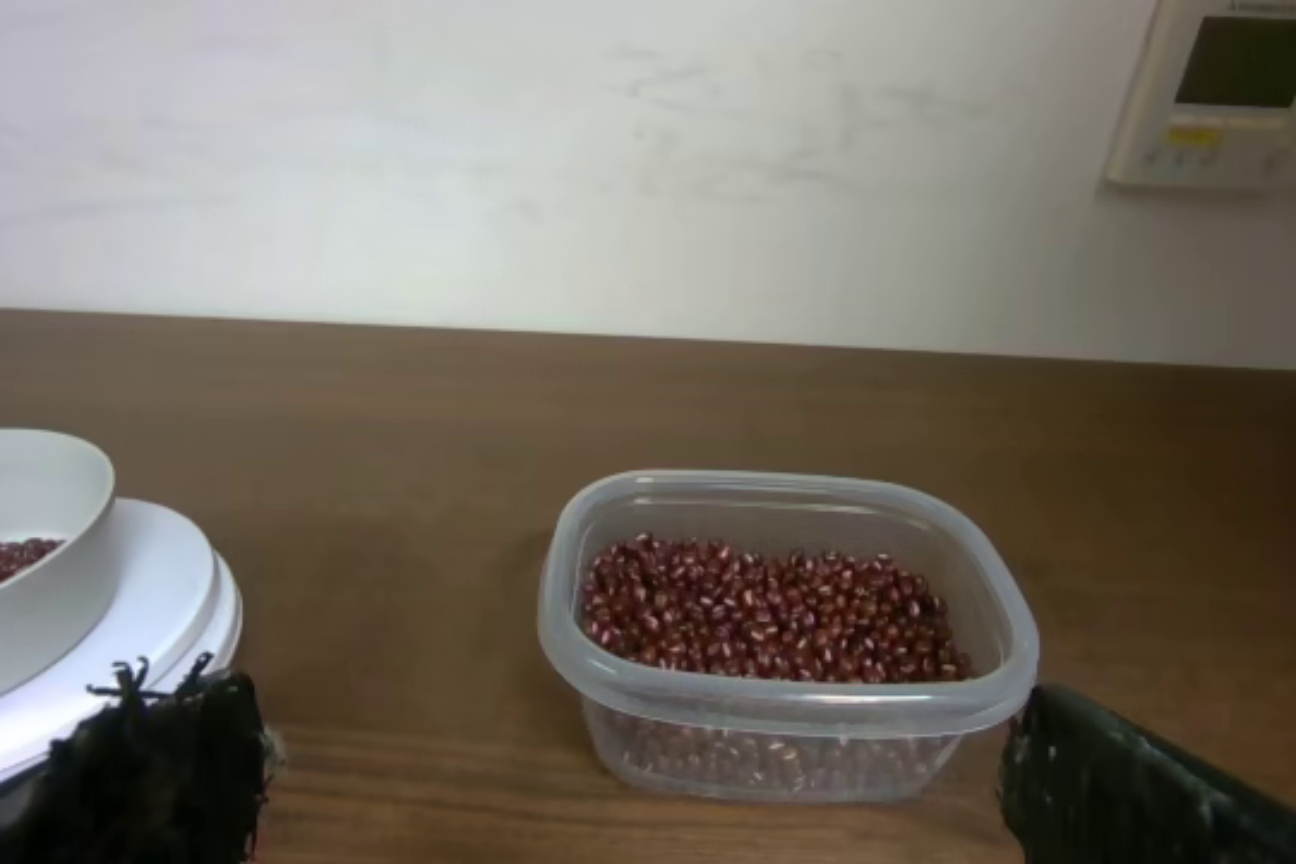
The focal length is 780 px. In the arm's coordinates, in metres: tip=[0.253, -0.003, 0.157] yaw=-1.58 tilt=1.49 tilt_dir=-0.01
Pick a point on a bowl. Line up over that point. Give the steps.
Bowl: pixel (745, 740)
Spot straight below the gripper: below the picture
Error right in the picture ≈ 0.034 m
Error up in the picture ≈ 0.096 m
Picture right, in the arm's axes = (cos(yaw), sin(yaw)) = (cos(-1.58), sin(-1.58)) = (-0.009, -1.000)
Picture up, in the arm's axes = (-sin(yaw), cos(yaw)) = (1.000, -0.009)
Move = error right × picture right + error up × picture up = 0.034 × (-0.009, -1.000) + 0.096 × (1.000, -0.009) = (0.096, -0.035) m
Goal = tip + move = (0.253, -0.003) + (0.096, -0.035) = (0.349, -0.038) m
Distance to move = √(0.096² + (-0.035)²) = 0.102 m
Lined up to begin with (within 0.02 m)? 0.102 ≥ 0.02, so no
